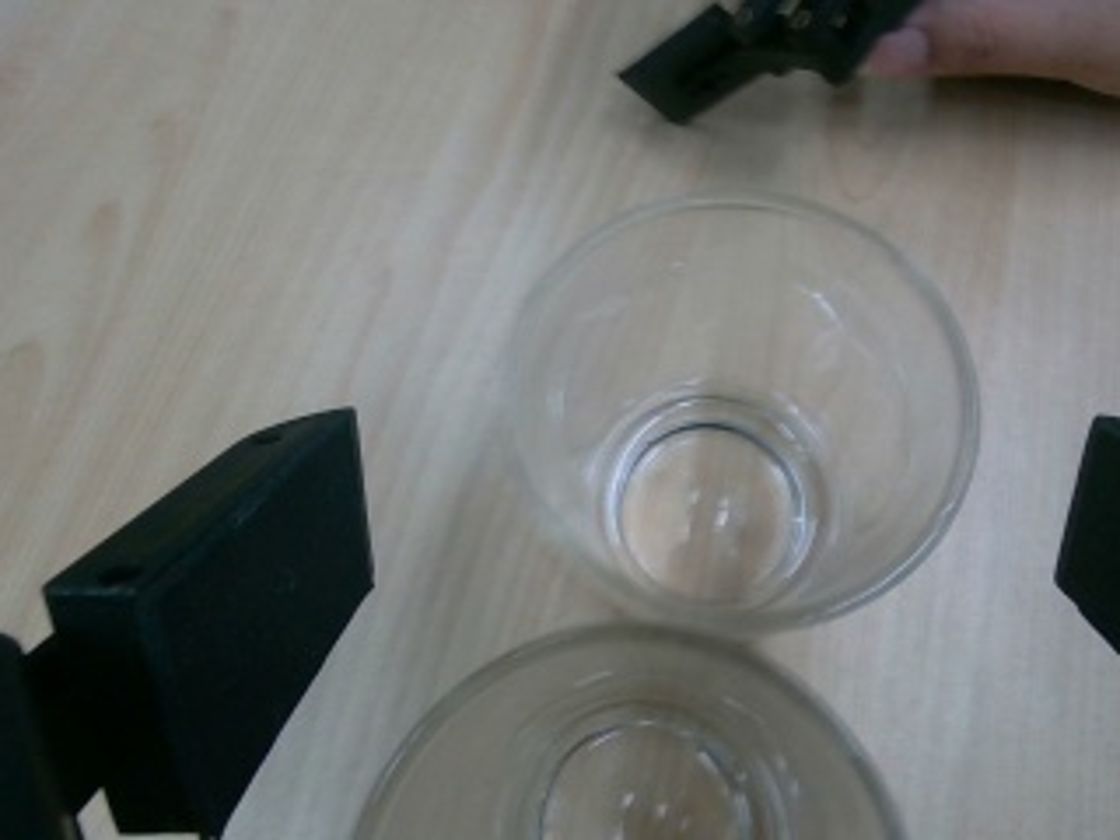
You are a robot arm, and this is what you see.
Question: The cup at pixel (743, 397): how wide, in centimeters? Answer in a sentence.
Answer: The true width of the cup at pixel (743, 397) is 12.6 cm.

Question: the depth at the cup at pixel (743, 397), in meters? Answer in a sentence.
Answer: In camera coordinates, the cup at pixel (743, 397) has a depth of 0.206 m.

